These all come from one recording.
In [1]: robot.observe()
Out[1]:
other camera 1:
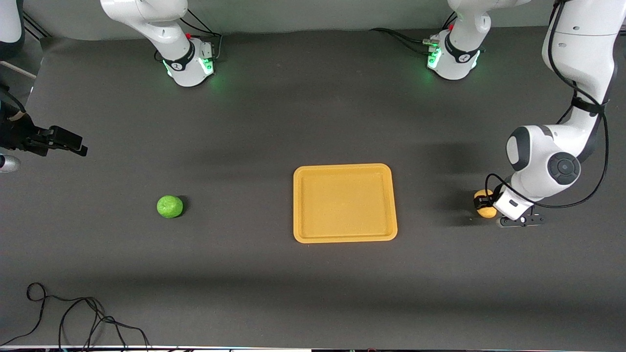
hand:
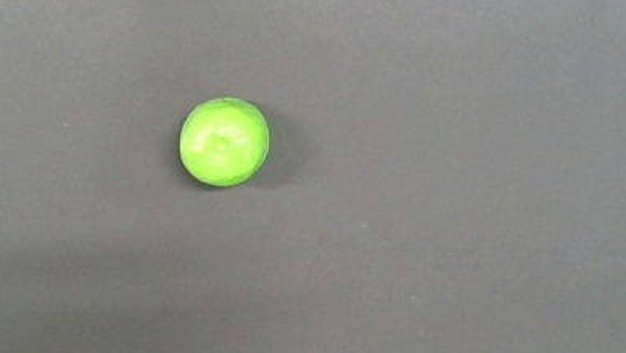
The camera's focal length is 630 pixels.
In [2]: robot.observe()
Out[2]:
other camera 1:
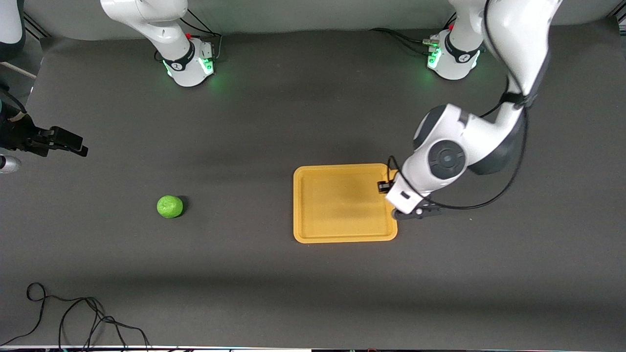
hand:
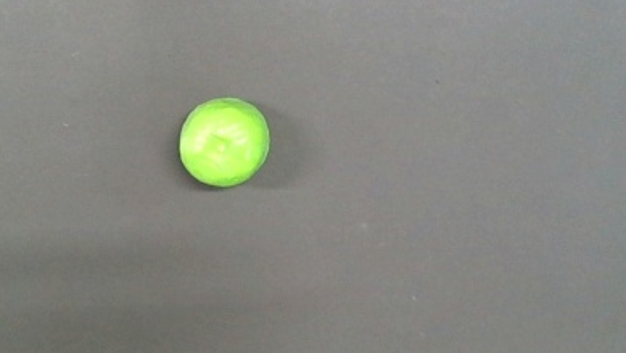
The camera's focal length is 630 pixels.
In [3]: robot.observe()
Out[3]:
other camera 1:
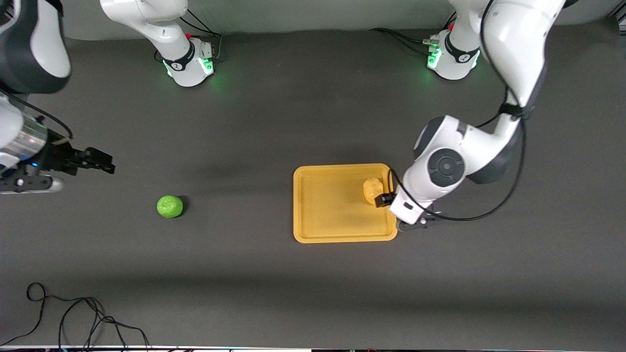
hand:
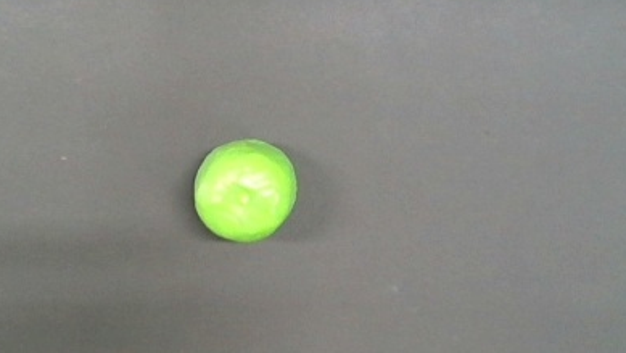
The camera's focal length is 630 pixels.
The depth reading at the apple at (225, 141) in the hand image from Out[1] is 510 mm.
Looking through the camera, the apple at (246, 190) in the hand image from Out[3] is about 441 mm away.
